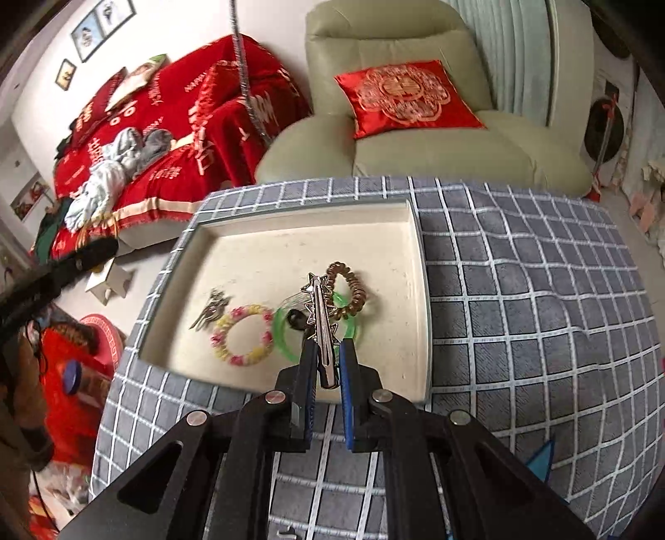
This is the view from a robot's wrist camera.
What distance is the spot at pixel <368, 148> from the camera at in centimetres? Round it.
62cm
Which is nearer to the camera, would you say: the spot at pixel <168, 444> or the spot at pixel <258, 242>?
The spot at pixel <168, 444>
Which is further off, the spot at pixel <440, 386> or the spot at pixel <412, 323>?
The spot at pixel <412, 323>
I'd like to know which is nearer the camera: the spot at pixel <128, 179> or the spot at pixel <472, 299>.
The spot at pixel <472, 299>
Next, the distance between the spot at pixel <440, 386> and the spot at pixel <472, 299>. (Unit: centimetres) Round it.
9cm
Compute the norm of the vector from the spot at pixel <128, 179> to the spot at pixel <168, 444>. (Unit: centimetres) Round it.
149cm
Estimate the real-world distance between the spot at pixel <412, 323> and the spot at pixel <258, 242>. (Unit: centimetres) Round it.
22cm
